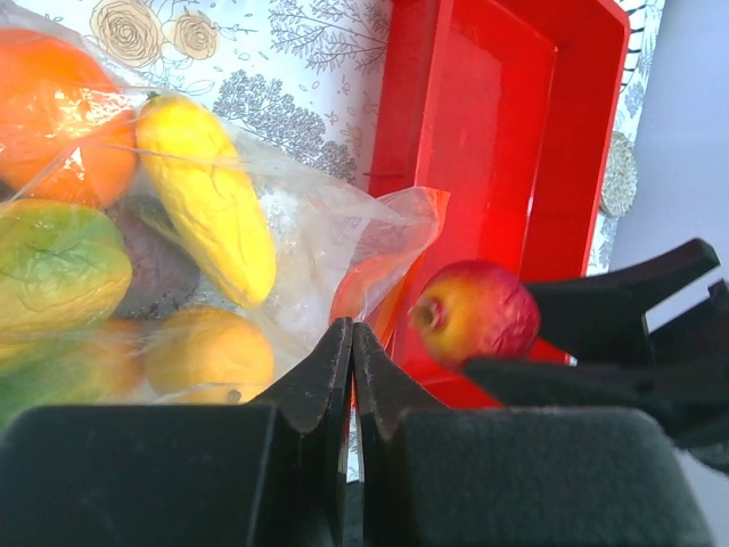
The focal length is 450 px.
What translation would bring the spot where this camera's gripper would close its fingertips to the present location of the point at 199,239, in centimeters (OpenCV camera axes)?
(-8.0, -3.8, 8.3)

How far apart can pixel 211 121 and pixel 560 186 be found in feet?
1.397

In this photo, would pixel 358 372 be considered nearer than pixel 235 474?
No

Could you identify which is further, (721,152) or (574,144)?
(721,152)

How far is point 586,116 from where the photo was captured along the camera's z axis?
0.499 m

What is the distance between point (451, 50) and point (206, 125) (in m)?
0.290

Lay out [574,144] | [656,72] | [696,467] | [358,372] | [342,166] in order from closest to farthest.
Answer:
[358,372]
[342,166]
[574,144]
[696,467]
[656,72]

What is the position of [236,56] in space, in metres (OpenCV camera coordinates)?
(-0.082, -0.152, 0.304)

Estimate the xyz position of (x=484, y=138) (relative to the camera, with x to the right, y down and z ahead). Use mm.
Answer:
(137, -148, 471)

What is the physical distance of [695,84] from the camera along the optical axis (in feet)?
2.275

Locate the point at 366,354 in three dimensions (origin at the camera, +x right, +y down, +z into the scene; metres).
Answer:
(0.003, 0.019, 0.108)

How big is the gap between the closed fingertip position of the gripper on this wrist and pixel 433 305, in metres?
0.095

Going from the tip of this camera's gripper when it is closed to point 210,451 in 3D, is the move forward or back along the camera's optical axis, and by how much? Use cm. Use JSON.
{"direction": "back", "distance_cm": 11.9}

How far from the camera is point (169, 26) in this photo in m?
0.276

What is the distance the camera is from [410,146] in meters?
0.328

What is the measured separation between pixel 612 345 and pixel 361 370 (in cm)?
23.2

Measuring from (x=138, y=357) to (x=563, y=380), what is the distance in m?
0.218

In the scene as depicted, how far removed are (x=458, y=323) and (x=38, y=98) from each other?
21.7 cm

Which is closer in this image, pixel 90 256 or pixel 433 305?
pixel 90 256

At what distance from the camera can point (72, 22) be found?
24.6 centimetres

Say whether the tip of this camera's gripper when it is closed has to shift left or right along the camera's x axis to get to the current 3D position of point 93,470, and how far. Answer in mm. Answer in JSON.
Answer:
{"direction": "left", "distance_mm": 16}

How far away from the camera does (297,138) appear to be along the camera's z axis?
0.343 metres

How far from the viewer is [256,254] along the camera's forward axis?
24.8 centimetres

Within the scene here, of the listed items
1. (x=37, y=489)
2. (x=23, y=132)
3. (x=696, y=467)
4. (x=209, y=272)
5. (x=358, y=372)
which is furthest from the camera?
(x=696, y=467)

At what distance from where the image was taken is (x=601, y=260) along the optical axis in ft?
2.328

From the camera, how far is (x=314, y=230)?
0.262 metres

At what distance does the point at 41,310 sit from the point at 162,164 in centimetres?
8.4
